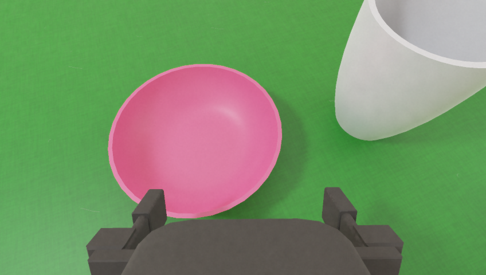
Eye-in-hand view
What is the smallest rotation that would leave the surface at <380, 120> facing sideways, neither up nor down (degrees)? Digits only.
8

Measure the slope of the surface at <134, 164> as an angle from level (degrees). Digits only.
50

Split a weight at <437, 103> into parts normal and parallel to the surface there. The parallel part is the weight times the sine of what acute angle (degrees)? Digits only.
87

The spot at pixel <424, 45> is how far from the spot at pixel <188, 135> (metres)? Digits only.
0.21

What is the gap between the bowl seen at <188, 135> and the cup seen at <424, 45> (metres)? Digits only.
0.05

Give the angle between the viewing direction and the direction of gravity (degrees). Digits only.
27

